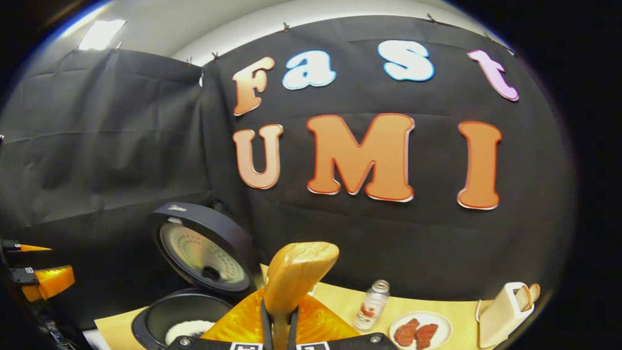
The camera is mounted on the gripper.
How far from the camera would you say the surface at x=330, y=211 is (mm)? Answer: 723
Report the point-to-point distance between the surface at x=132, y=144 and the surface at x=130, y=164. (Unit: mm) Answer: 127
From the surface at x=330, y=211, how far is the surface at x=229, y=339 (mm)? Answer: 678
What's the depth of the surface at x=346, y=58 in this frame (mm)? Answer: 657
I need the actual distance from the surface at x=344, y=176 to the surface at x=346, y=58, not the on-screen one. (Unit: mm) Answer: 526
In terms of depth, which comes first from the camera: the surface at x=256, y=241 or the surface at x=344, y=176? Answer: surface at x=344, y=176
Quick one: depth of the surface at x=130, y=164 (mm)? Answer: 705
